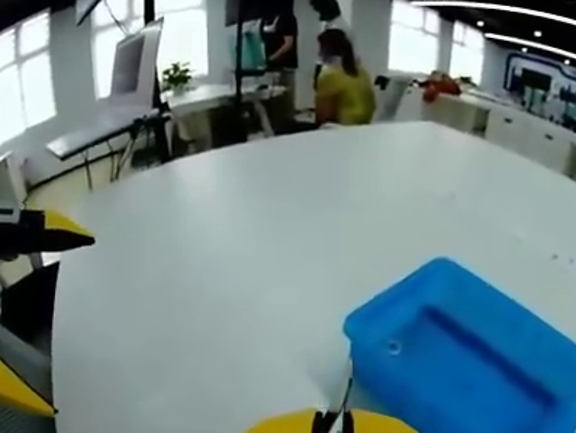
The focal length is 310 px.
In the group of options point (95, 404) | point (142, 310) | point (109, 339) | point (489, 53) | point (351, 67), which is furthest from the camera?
point (489, 53)

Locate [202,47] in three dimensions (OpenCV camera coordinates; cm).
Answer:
(-121.6, -231.8, 362.8)

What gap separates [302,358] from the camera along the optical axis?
22.0cm

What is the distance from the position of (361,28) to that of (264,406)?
13.858 ft

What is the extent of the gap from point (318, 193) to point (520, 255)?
30.8cm

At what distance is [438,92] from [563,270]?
278.2 cm

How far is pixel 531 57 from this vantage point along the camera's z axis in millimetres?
3672

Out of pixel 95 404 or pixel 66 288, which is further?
pixel 66 288

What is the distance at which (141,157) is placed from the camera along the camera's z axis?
195.2cm

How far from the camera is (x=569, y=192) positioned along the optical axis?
51.9 cm

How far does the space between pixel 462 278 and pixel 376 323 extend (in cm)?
8.3

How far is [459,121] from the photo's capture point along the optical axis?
108.80 inches

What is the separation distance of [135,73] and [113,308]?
0.66 metres

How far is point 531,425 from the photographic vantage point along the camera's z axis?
0.428 feet

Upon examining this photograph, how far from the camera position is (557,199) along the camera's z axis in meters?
0.48

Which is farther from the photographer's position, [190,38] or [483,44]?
[483,44]

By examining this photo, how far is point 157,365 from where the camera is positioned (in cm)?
21.6

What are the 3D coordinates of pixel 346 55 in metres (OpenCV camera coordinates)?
(0.304, -0.953, 1.609)

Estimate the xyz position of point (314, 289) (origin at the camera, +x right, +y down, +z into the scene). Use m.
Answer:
(0.025, 0.070, 0.287)

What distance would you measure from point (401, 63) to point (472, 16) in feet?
6.37

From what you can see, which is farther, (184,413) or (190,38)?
(190,38)

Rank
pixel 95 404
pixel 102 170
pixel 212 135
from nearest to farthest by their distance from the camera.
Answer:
pixel 95 404, pixel 212 135, pixel 102 170

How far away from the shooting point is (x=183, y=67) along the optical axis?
107.97 inches
